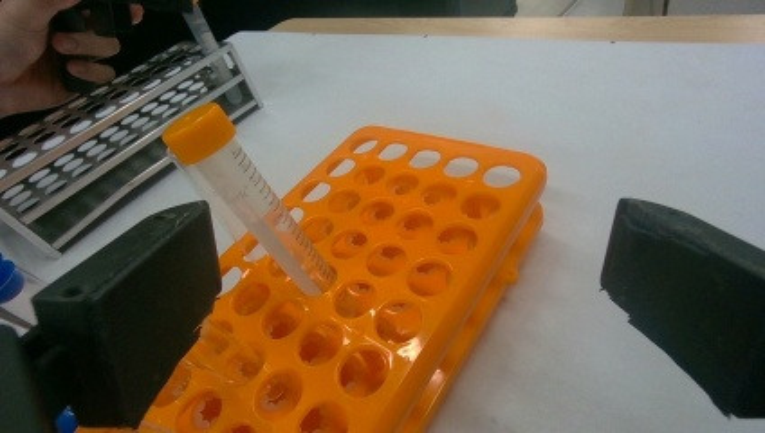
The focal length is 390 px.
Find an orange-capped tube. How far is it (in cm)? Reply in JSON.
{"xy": [211, 157], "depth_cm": 12.5}
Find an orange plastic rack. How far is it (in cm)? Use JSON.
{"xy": [415, 208], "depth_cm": 19.0}
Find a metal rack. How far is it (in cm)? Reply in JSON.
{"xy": [89, 154], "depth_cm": 34.5}
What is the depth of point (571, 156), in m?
0.256
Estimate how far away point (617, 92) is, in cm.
29.2
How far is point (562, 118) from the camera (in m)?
0.288
